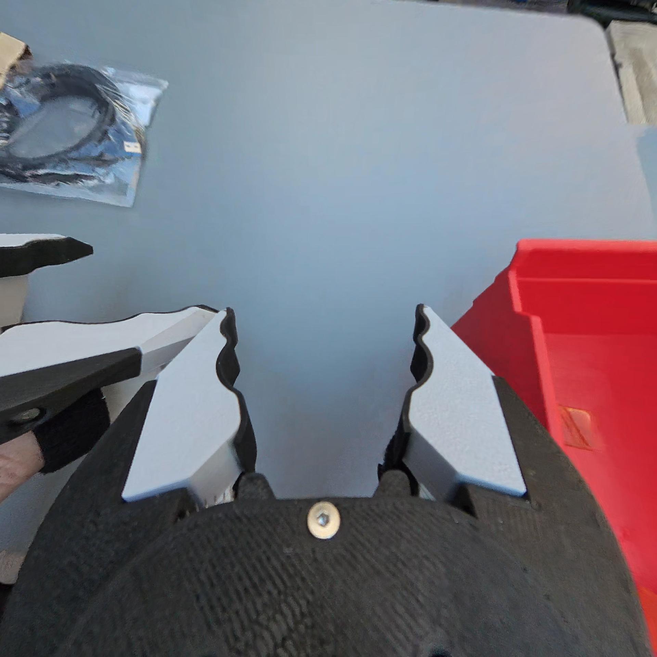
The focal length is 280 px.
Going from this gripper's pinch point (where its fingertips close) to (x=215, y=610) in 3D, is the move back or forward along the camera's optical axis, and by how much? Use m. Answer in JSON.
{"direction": "back", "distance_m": 0.113}

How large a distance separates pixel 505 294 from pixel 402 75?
30.0 centimetres

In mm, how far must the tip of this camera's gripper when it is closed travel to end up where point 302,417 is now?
88

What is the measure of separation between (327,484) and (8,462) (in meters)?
0.15

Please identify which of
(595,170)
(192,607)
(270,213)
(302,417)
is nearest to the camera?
(192,607)

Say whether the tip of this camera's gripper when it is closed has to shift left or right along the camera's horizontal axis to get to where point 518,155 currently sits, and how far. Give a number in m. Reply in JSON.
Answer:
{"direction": "right", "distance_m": 0.186}

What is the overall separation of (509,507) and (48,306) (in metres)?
0.30

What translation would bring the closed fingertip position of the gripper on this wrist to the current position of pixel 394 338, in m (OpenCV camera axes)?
(0.052, 0.021, 0.059)

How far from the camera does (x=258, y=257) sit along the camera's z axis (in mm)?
228

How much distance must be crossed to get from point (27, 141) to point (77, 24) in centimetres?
18.4

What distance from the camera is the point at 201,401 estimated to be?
79 mm

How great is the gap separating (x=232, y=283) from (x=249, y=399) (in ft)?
0.30

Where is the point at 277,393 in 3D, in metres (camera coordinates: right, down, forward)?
(-0.037, 0.046, 0.198)

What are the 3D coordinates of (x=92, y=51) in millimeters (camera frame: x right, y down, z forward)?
(-247, -289, 288)

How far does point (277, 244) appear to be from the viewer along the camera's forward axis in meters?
0.23

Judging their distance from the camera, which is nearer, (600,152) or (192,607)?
(192,607)

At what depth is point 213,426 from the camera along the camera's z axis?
0.236 feet

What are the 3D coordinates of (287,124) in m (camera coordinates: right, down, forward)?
(-0.040, -0.200, 0.270)

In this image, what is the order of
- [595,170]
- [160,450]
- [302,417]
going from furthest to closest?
[595,170] → [302,417] → [160,450]

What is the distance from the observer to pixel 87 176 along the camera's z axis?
235 mm

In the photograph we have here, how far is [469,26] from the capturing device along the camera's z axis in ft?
1.04

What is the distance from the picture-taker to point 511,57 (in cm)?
30.5

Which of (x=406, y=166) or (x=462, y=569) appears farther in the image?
(x=406, y=166)

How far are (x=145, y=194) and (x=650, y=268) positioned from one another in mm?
347

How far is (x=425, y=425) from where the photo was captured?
0.236ft

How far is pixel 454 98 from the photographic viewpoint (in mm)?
285

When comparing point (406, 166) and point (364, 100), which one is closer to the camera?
point (406, 166)
